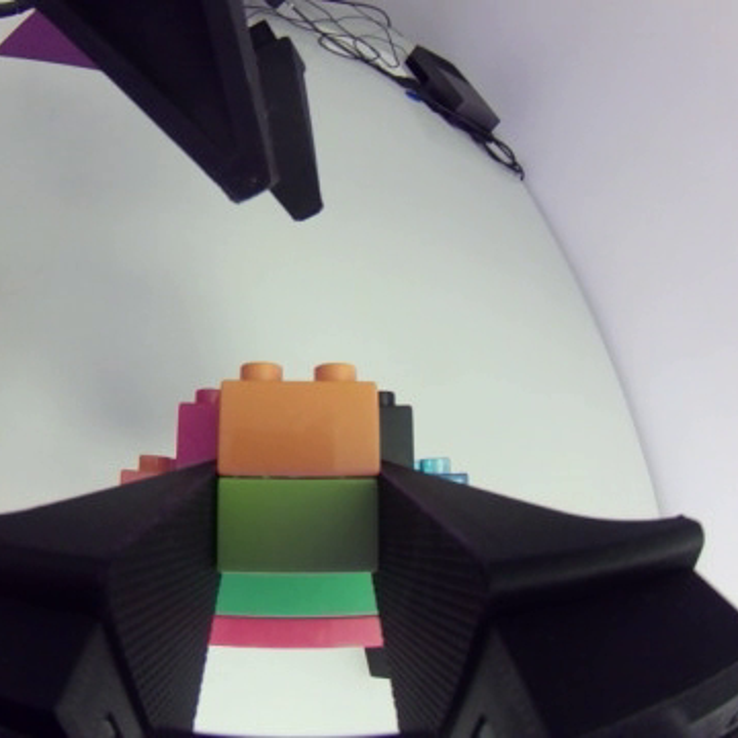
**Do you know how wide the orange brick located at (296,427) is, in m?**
Around 0.019 m

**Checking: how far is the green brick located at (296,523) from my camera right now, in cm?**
Around 8.8 cm

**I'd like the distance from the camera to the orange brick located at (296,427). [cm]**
Around 9.2 cm

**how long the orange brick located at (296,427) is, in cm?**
Around 3.2 cm

